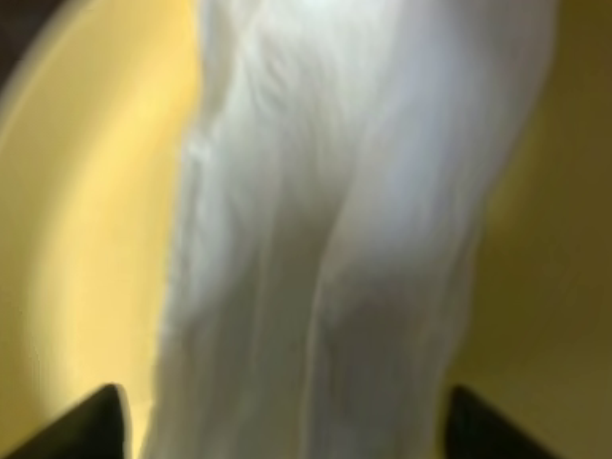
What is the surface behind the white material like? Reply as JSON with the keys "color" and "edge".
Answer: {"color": "yellow", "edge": "curved"}
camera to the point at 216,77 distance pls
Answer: about 109 mm
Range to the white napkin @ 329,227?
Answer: about 107 mm
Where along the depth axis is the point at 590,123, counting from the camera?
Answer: about 115 mm
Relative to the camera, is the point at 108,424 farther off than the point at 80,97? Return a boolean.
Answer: false
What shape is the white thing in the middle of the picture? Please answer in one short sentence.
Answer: It is a long, wrinkled strip with uneven edges.
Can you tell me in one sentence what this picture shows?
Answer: A blurry close-up shows a wrinkled white piece of paper or cloth over a yellow surface with a curved edge, with dark gripper tips at the bottom corners.
